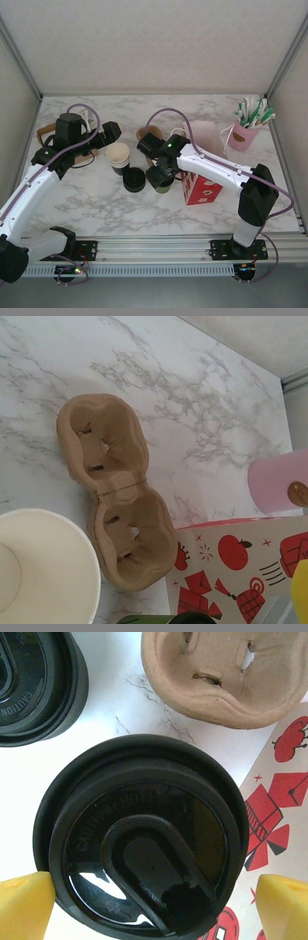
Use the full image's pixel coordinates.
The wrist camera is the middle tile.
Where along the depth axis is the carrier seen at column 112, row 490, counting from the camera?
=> About 341 mm.
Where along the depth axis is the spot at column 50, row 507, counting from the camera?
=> About 342 mm.
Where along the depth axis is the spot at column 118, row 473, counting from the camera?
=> About 349 mm.
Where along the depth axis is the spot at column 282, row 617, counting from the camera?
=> About 195 mm.
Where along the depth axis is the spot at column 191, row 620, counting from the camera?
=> About 297 mm.
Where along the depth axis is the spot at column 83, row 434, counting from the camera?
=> About 377 mm.
